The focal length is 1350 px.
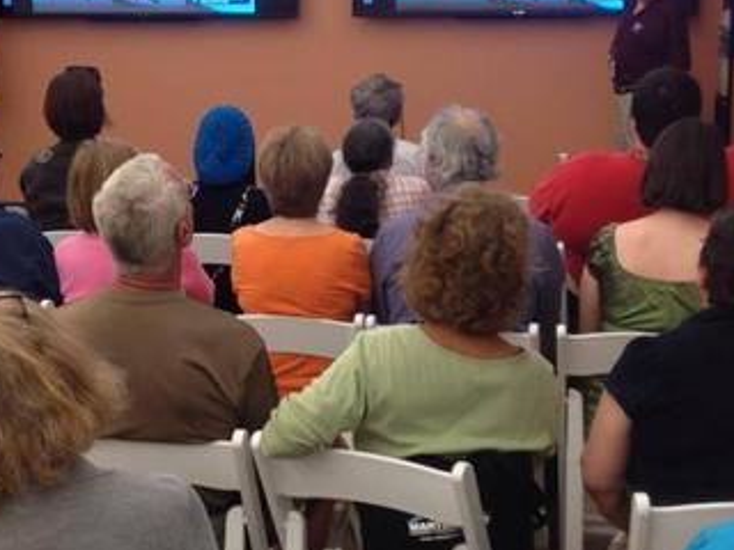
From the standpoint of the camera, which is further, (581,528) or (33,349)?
(581,528)

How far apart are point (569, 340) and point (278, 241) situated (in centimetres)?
81

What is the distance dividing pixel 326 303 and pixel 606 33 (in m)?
4.84

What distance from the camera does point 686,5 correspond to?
298 inches

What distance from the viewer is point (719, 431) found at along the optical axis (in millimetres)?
2549

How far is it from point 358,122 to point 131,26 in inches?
181

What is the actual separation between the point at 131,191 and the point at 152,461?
60cm

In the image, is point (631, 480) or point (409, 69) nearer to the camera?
point (631, 480)

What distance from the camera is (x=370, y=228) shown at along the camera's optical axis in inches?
164

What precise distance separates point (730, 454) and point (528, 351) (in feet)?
1.38

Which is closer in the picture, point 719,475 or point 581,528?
point 719,475

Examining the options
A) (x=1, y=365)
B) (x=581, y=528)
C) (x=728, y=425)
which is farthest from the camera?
(x=581, y=528)

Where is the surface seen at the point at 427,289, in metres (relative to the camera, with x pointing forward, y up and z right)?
(2.59, -0.03, 0.11)

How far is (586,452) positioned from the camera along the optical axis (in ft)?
8.95

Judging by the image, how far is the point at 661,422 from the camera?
2.58 meters

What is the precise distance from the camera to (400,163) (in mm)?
4587

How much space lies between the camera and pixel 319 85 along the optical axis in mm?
8294

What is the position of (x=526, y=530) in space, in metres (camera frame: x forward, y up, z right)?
(2.64, -0.49, 0.30)

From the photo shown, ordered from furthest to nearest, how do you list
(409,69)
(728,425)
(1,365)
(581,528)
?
(409,69)
(581,528)
(728,425)
(1,365)

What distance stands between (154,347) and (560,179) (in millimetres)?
1878

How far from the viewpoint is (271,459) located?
246 cm

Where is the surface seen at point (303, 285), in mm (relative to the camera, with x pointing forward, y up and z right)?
(3459, -26, -162)

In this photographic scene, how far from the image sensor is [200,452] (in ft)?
7.99
